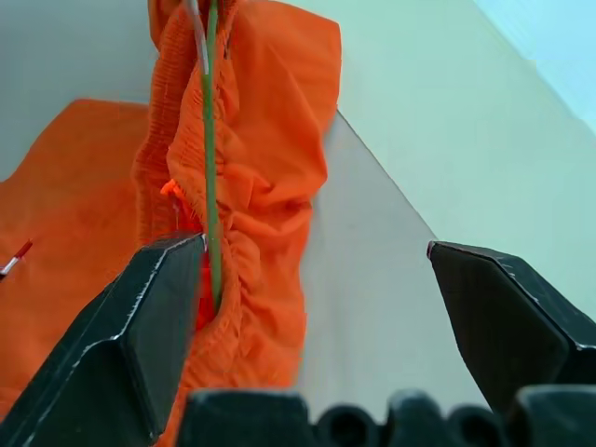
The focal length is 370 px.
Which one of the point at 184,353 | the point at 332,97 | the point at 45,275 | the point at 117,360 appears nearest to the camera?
the point at 117,360

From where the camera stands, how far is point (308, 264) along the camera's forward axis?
0.275 metres

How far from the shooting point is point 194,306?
0.296ft

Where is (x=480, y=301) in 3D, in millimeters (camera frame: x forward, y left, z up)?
(76, -39, -16)

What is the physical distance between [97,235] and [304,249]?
5.62 inches

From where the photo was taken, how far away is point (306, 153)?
26.6cm

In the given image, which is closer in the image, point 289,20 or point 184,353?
point 184,353

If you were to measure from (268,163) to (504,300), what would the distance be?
19.1 cm

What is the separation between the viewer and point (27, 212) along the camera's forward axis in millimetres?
232

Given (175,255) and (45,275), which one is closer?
(175,255)

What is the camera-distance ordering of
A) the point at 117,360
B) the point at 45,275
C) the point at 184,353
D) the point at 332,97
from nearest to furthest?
1. the point at 117,360
2. the point at 184,353
3. the point at 45,275
4. the point at 332,97

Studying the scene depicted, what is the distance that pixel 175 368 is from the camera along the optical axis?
7.4 cm

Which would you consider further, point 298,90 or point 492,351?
point 298,90

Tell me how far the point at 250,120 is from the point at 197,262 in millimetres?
171

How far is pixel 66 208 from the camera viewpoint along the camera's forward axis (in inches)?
9.40

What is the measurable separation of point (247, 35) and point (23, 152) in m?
0.175

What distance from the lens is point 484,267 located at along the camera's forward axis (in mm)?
76

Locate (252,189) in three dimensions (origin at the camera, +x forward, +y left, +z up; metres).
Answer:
(0.230, 0.025, 0.021)

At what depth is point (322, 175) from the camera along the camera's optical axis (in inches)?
11.34

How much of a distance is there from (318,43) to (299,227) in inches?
6.73

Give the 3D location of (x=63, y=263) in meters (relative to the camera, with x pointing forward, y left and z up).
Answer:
(0.229, 0.145, -0.025)

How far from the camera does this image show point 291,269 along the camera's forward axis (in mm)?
250

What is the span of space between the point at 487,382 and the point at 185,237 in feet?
0.243
